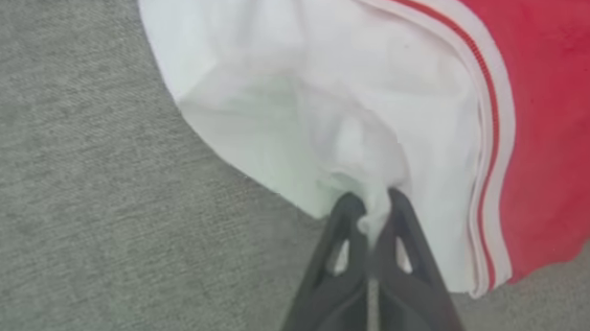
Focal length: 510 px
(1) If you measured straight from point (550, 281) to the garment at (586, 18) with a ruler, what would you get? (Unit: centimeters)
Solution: approx. 9.5 cm
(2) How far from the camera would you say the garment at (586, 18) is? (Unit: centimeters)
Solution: approx. 16.4 cm
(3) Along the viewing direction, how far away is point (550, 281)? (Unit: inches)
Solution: approx. 6.7 in
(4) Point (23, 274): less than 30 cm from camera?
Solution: yes
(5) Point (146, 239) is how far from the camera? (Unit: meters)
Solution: approx. 0.157 m
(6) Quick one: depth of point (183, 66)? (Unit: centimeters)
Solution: approx. 15.2 cm
